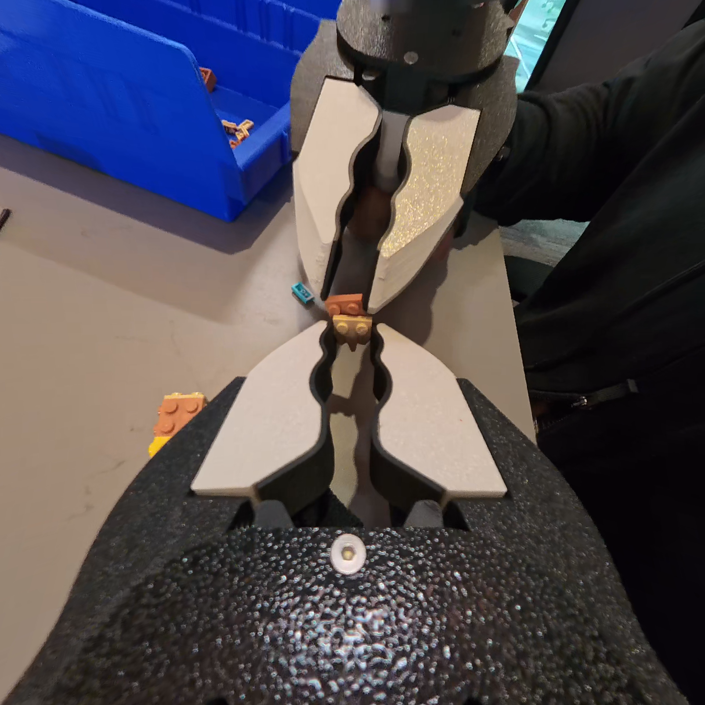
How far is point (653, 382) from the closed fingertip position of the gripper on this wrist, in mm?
166

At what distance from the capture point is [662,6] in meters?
0.48

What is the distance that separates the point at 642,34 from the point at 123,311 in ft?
2.90

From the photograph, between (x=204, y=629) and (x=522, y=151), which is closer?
(x=204, y=629)

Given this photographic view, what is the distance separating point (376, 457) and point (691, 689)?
19.5 centimetres

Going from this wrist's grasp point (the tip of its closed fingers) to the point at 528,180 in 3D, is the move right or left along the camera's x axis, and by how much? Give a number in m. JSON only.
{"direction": "right", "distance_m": 0.165}

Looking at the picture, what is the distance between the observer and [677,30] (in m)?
0.48

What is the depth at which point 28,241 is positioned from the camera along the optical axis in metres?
0.19

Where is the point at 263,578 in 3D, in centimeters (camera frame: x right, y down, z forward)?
(-1.4, 3.5, 4.6)

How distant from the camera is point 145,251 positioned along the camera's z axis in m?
0.20

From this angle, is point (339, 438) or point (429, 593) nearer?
point (429, 593)

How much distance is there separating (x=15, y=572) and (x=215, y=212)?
8.63 inches

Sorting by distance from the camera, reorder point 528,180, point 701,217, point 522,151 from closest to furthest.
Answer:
point 701,217 < point 522,151 < point 528,180

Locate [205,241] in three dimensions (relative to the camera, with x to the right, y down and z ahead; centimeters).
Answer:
(-10.7, -8.1, 21.4)

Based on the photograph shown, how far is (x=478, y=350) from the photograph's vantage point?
0.21 metres

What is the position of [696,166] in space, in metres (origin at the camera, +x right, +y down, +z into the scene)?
(0.220, -0.119, 0.189)

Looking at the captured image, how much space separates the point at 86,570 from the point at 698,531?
0.22 m

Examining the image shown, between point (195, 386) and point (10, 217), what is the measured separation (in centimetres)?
17.5

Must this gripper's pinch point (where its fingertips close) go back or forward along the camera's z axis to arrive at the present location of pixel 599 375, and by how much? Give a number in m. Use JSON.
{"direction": "forward", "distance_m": 0.046}

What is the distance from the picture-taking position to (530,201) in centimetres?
29.2

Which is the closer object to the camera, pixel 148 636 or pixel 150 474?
pixel 148 636

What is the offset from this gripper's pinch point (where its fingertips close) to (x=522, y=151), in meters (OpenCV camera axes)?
(0.146, -0.161, 0.110)

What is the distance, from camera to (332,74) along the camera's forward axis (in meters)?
0.13

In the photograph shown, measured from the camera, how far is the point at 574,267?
0.26 meters

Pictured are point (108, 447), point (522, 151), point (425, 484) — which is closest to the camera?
point (425, 484)

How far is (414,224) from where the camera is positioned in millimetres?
113

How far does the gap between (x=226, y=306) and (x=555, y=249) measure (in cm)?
210.7
